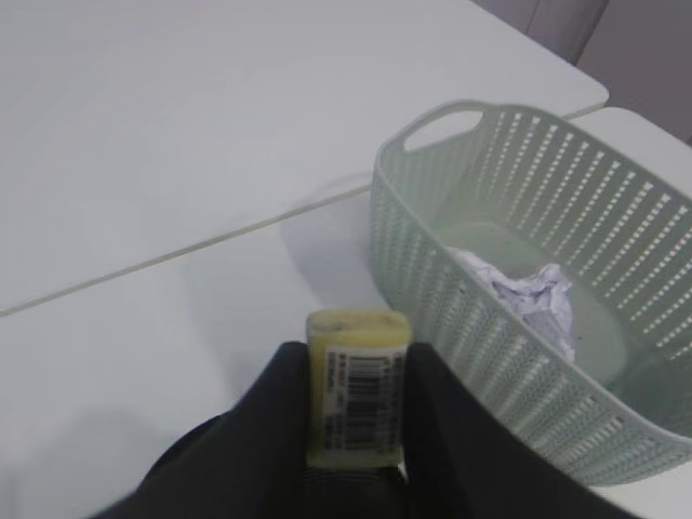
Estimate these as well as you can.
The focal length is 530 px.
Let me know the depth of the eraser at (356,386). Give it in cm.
10.9 cm

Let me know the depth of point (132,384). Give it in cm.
27.1 cm

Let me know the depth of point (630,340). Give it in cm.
33.5 cm

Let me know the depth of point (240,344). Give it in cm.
29.6 cm

